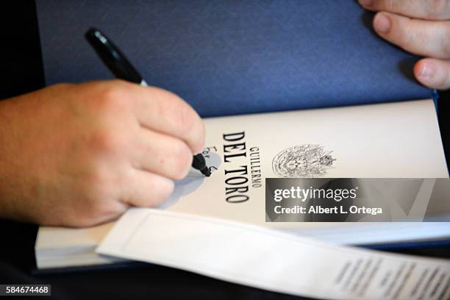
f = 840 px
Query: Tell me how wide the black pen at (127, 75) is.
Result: I'd estimate 0.011 m.
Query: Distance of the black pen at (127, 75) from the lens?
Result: Looks like 0.551 m.
